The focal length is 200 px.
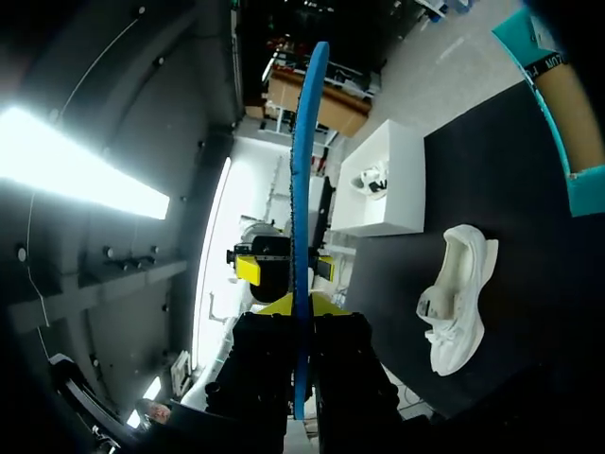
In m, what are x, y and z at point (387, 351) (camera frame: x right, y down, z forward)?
(0.242, 0.374, 0.459)

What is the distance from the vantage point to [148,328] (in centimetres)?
291.0

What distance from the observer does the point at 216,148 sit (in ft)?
14.950

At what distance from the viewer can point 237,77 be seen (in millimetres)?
3181

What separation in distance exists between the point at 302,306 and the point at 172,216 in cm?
468.3

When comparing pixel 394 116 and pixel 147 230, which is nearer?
pixel 394 116

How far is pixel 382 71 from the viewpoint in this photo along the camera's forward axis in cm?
249.1

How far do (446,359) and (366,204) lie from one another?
0.677 m

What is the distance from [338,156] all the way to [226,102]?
291.8 centimetres

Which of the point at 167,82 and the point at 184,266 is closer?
the point at 167,82

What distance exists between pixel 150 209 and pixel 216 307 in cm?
130.9

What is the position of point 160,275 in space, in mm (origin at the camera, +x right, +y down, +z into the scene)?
(-2721, 997, 2983)

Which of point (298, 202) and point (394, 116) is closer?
point (298, 202)

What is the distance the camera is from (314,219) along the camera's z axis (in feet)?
5.784

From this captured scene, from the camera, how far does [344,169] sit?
0.818 m

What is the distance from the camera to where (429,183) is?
47.3 centimetres

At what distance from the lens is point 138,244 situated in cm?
259.1
